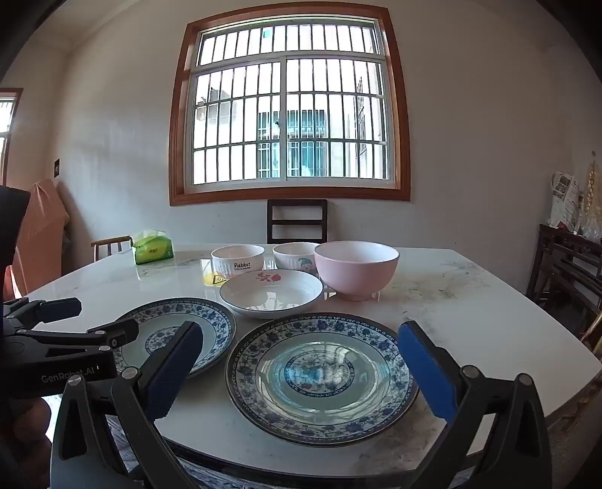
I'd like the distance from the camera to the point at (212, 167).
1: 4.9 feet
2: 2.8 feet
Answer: 1
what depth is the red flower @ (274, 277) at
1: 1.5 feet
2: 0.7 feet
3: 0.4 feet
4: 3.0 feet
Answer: 1
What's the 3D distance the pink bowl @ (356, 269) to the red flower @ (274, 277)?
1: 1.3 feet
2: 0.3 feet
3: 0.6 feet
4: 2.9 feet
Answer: 3
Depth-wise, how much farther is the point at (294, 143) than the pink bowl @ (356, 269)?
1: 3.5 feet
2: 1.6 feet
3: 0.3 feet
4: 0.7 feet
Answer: 1
